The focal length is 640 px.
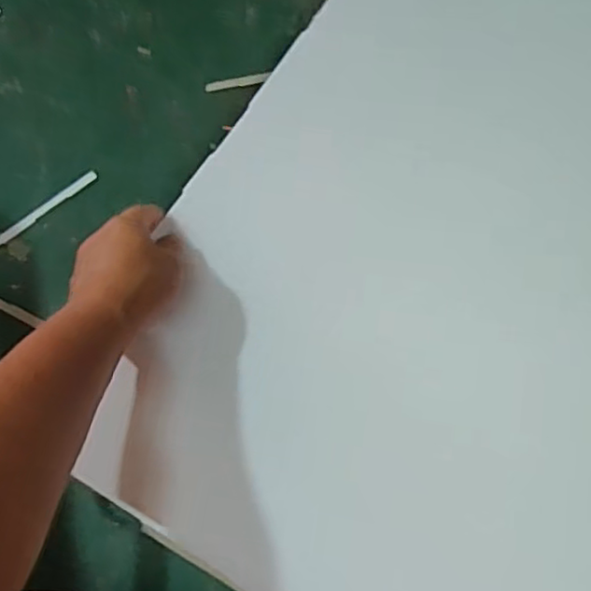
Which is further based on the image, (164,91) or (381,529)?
(164,91)

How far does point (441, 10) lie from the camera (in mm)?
593

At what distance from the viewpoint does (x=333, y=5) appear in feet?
1.905

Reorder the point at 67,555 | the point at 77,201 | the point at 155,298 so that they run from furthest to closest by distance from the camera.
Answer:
the point at 77,201
the point at 67,555
the point at 155,298

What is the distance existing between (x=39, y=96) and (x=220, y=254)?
19.78 inches

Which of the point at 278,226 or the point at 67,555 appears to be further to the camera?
the point at 67,555

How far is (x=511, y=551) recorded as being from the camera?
54.0 centimetres

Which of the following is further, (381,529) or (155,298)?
(381,529)

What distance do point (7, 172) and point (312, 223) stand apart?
0.476 meters

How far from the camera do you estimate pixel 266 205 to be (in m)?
0.551

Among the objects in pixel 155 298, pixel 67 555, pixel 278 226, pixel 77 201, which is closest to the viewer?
pixel 155 298

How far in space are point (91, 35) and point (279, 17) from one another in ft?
0.886

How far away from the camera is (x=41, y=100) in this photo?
34.00 inches

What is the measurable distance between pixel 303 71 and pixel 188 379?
293 mm

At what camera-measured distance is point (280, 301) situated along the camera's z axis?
0.566 m

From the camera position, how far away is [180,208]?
19.92 inches

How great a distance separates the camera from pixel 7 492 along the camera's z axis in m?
0.256

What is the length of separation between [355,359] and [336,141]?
7.79 inches

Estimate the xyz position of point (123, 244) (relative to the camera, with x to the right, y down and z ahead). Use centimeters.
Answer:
(-10.9, -3.3, 40.2)

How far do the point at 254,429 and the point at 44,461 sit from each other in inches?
10.94

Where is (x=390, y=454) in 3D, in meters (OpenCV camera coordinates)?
(0.085, 0.141, 0.581)

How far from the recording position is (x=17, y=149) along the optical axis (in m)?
0.838

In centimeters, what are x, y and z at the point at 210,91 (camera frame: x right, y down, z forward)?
(-11.8, -28.4, 87.7)
